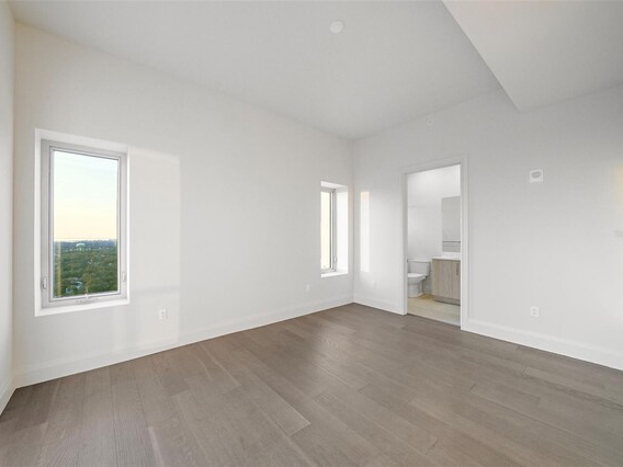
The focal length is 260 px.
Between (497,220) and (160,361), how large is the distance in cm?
402

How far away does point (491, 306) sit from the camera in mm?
3261

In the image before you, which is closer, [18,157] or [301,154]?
[18,157]

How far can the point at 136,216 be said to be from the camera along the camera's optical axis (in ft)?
8.41

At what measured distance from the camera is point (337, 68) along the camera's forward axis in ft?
8.90

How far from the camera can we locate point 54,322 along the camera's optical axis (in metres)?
2.16

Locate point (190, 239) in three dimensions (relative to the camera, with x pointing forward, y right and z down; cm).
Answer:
(290, -137, 7)

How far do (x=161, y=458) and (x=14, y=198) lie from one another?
2245 mm

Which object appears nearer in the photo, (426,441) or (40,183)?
(426,441)

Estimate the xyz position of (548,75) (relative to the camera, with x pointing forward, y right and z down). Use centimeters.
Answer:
(237, 207, -139)

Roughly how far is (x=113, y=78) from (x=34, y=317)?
2241mm

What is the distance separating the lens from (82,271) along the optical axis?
97.4 inches

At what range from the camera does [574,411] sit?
1892mm

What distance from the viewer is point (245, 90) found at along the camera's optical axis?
10.2ft

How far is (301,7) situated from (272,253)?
2668 millimetres

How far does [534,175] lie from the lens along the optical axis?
2.98 m

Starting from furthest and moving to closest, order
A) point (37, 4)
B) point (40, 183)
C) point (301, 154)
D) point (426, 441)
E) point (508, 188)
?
point (301, 154) → point (508, 188) → point (40, 183) → point (37, 4) → point (426, 441)

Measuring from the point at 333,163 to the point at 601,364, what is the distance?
12.9 feet

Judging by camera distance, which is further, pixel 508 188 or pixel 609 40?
pixel 508 188

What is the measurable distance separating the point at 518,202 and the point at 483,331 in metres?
1.60

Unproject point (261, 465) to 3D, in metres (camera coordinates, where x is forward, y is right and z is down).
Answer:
(1.39, -0.27, 1.23)

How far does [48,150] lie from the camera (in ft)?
7.51

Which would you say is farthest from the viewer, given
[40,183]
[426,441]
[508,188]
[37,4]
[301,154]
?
[301,154]
